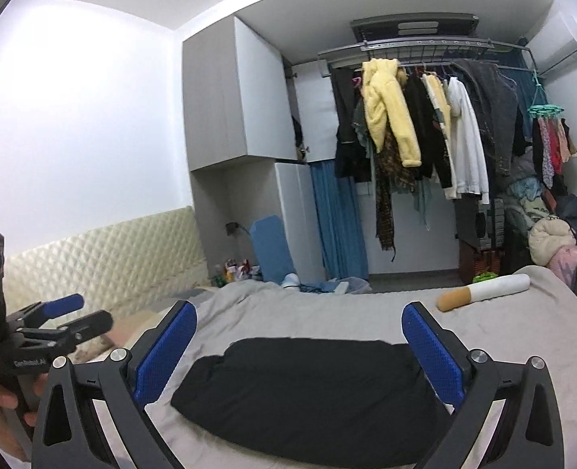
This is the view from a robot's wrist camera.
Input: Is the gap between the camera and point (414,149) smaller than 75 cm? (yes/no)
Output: no
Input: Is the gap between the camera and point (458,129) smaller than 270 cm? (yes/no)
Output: yes
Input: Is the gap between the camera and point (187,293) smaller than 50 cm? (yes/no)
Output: no
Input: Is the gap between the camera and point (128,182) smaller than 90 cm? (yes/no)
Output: no
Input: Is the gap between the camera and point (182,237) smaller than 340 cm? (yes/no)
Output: yes
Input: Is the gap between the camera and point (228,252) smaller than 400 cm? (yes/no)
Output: yes
